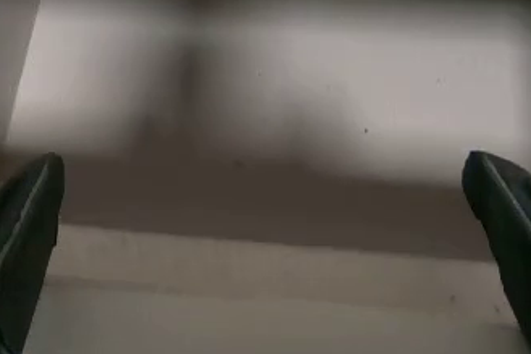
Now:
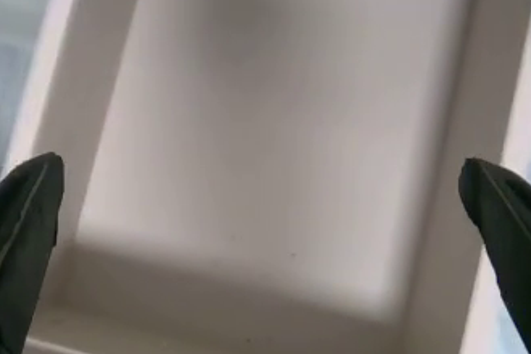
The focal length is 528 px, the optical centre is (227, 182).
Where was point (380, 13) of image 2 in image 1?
[430, 104]
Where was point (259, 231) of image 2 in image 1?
out of view
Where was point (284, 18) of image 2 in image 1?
[266, 134]
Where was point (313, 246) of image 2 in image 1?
out of view
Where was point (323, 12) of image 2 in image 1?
[332, 114]
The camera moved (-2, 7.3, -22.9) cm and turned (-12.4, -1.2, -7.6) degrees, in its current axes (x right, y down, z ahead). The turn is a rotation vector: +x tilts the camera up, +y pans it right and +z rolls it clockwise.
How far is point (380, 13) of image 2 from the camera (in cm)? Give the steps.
In image 1: (430, 104)
Lens distortion: small
Without the rotation = (430, 104) rotated by (12.4, 1.2, 7.6) degrees = (471, 11)
Shift in x = 471 - 380 = 91 px
Pixels from centre = 471 - 227 = 244 px
Depth = (focal length * move right - pixels from centre * move ahead) / shift = (528 * (-2) - 244 * (-22.9)) / 91 = (-1056 - (-5587.6)) / 91 = 4531.6 / 91 = 49.8 cm
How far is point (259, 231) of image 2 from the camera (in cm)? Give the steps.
In image 1: out of view, so can't triangulate
Depth by eye ≈ 48.2 cm
